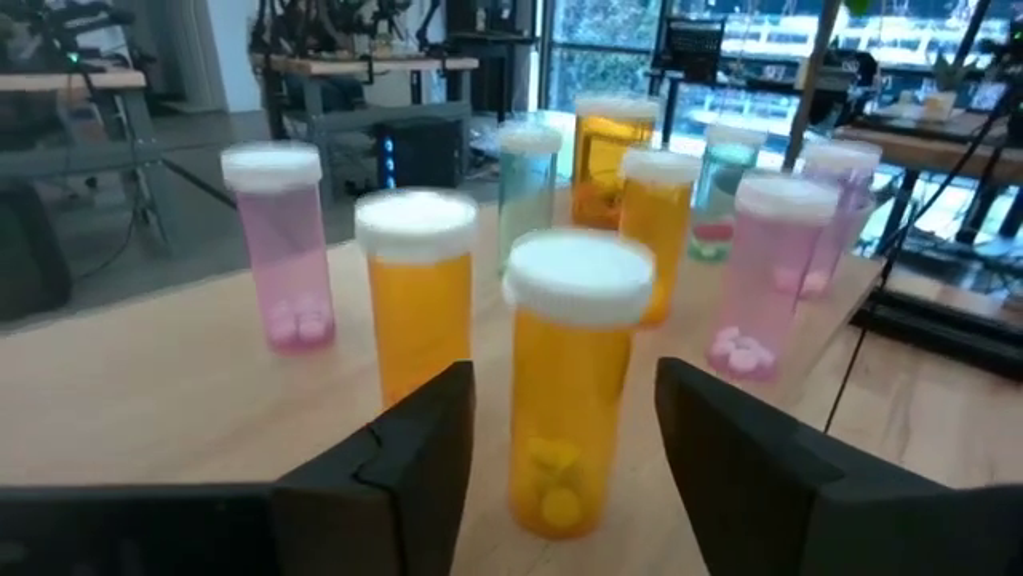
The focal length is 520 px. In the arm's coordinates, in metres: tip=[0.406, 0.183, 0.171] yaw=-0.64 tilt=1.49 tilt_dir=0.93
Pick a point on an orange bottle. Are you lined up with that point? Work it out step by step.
Orange bottle: at (571, 380)
Spot straight below the gripper: (564, 383)
Error right in the image ≈ 0.000 m
Error up in the image ≈ -0.009 m
Image right, in the arm's axes = (cos(yaw), sin(yaw)) = (cos(-0.64), sin(-0.64)) = (0.802, -0.597)
Image up, in the arm's axes = (-sin(yaw), cos(yaw)) = (0.597, 0.802)
Move = error right × image right + error up × image up = 0.000 × (0.802, -0.597) + (-0.009) × (0.597, 0.802) = (-0.005, -0.007) m
Goal = tip + move = (0.406, 0.183) + (-0.005, -0.007) = (0.401, 0.176) m
Length of the move = √((-0.005)² + (-0.007)²) = 0.009 m
Lined up (within 0.02 m)? 0.009 < 0.02, so yes
